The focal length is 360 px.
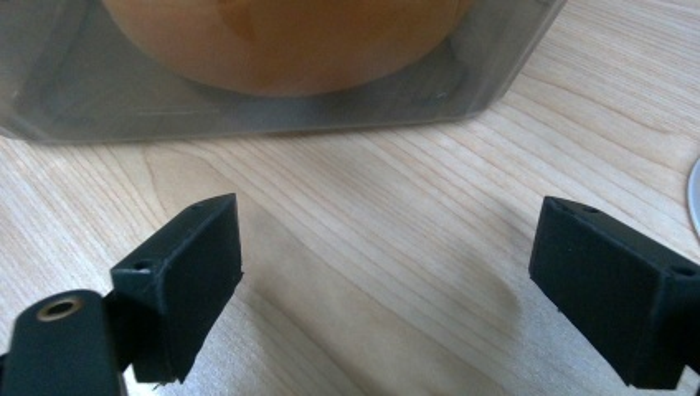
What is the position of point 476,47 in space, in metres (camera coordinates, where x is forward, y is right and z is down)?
(0.101, 0.036, -0.043)

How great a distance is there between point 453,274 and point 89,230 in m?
0.118

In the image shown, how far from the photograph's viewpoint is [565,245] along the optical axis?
0.078m

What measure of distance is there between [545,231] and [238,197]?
0.305ft

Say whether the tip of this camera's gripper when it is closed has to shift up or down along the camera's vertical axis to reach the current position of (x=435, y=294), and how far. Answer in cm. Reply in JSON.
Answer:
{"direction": "down", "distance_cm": 2.2}

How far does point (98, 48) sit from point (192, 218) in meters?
0.054

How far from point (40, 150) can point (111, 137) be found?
3.2 centimetres

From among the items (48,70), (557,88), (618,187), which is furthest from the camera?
(557,88)

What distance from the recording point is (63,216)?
12.0 cm

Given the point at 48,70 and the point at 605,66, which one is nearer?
the point at 48,70

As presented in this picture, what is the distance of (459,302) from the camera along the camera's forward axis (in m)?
0.105

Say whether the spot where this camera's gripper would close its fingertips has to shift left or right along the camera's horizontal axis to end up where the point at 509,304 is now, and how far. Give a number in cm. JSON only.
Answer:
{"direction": "right", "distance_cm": 3.8}

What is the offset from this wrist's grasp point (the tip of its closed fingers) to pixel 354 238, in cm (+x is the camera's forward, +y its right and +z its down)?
(0.3, -0.7, 0.7)

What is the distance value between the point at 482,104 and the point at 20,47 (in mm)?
135

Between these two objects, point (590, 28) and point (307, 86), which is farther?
point (590, 28)

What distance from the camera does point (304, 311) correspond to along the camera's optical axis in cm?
10.5

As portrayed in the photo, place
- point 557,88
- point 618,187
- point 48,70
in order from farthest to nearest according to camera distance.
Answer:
point 557,88 > point 618,187 > point 48,70

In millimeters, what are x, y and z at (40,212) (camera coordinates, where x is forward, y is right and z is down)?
(121, -105, 5)

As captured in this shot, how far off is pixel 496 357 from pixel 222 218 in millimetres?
81

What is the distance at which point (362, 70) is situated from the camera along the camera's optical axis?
10.4 cm

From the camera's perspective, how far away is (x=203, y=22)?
8.5cm

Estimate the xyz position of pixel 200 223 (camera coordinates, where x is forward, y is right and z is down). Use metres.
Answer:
(0.073, -0.030, 0.005)

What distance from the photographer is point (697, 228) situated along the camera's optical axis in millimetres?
114

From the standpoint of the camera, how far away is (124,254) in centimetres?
11.3

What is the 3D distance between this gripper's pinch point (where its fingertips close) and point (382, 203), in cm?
1.0

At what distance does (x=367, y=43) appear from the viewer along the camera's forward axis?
0.095 metres
